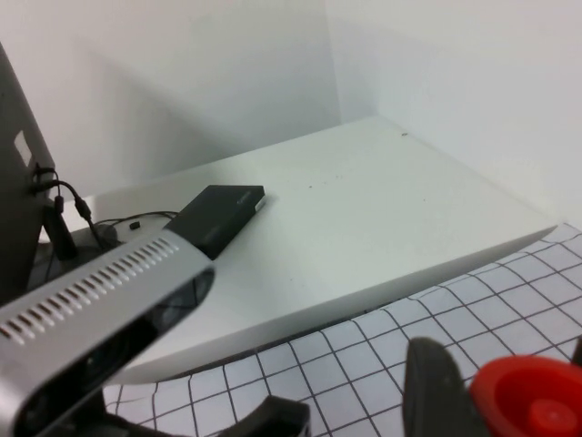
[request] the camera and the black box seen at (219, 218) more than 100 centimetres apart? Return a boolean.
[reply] false
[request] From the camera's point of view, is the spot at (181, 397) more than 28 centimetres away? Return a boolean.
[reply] true
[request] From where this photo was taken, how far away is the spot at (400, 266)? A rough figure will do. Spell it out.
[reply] seventy centimetres
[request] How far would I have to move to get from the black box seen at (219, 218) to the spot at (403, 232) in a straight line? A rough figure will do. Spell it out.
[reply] twenty-nine centimetres
